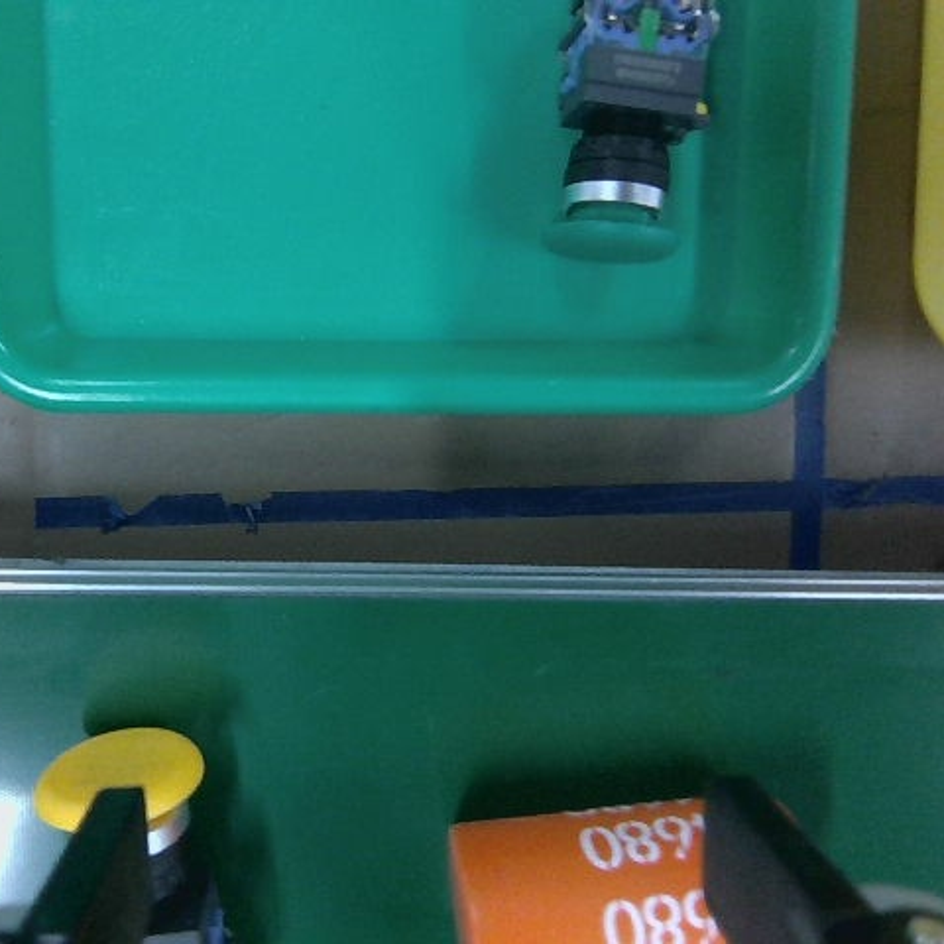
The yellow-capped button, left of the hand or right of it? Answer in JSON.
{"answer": "left"}

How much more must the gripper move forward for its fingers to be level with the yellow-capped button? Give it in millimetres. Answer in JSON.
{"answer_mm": 58}

